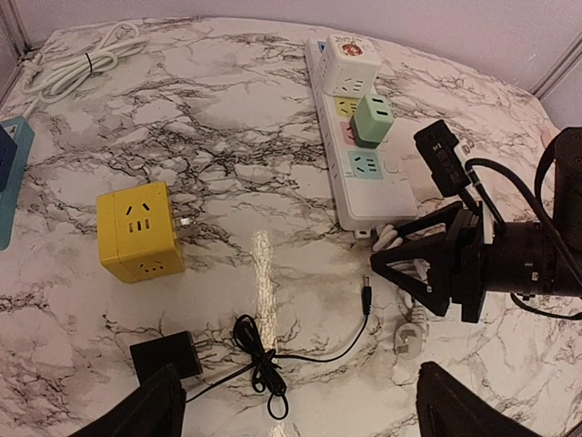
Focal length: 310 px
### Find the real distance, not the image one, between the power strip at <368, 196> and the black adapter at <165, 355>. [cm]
22.6 centimeters.

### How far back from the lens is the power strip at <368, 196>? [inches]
11.4 inches.

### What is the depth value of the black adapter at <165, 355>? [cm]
20.0 centimeters.

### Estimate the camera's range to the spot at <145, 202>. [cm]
21.1 centimeters.

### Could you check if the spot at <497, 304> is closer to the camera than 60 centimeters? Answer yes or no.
Yes.

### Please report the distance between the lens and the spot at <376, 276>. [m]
0.289 meters.

